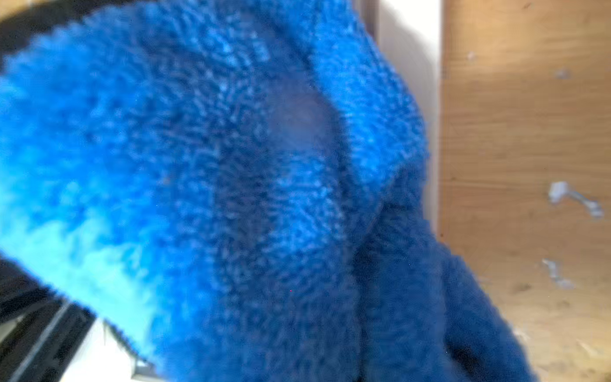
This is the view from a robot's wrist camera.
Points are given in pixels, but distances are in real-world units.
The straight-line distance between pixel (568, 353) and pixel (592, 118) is 7.1 centimetres.
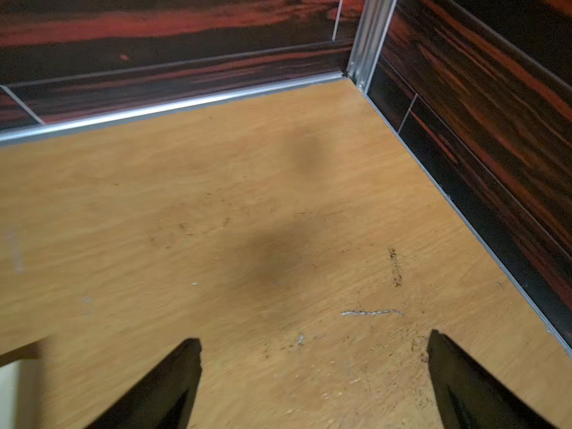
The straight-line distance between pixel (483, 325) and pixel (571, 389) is 9.0 centimetres.
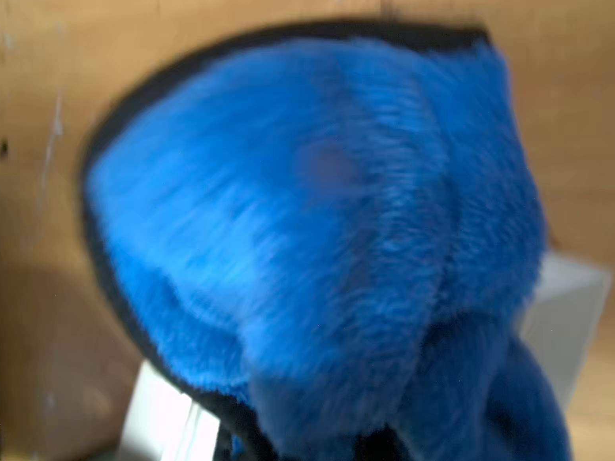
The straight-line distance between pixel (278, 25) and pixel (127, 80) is 7.7 centimetres.
